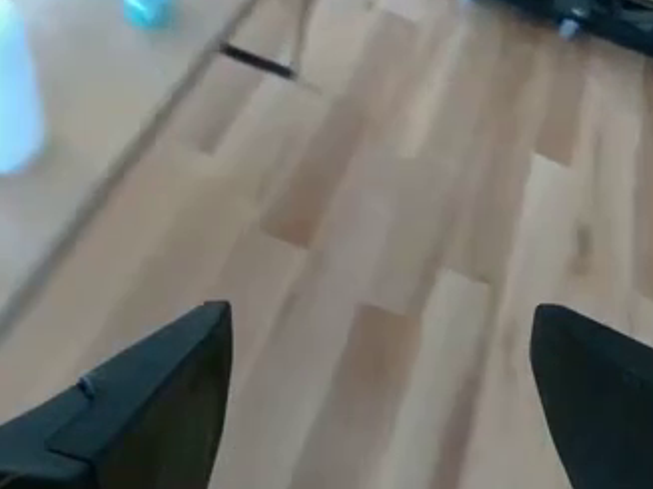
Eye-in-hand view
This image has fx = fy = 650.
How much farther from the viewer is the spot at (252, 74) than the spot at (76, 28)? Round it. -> 0.22 m.
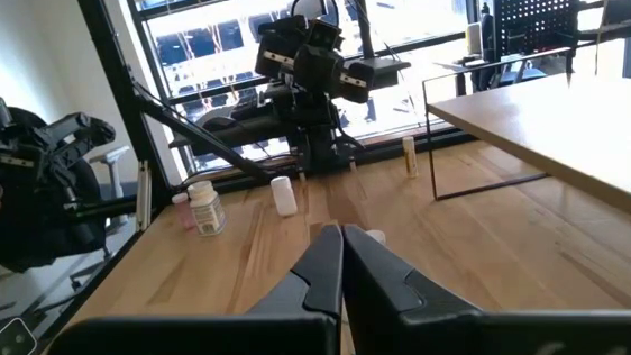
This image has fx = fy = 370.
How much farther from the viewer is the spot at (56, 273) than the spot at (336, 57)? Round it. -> 1.83 m.
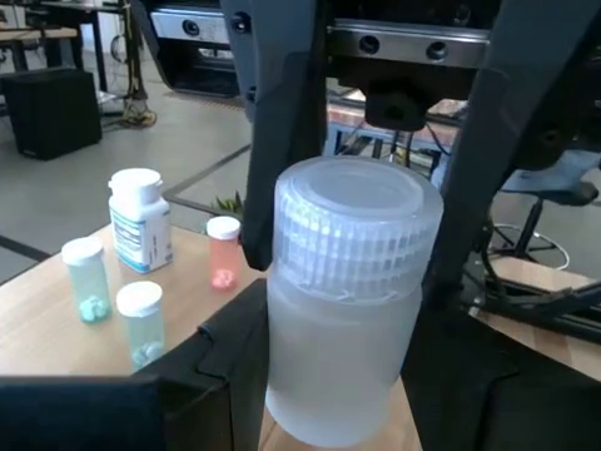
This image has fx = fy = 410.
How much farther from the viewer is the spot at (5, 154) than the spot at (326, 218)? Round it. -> 2.72 m.
